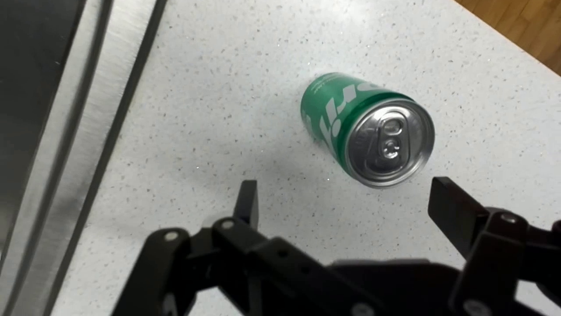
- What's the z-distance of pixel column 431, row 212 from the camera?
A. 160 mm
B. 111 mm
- A
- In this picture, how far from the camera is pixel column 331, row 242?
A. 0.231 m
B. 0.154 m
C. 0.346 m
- C
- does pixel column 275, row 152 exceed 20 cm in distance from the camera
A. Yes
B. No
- A
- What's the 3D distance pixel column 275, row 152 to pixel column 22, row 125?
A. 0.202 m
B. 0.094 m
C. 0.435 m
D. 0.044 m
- A
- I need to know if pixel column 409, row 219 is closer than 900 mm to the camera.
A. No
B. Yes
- B
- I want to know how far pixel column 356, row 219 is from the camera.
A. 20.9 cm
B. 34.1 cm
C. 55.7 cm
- B
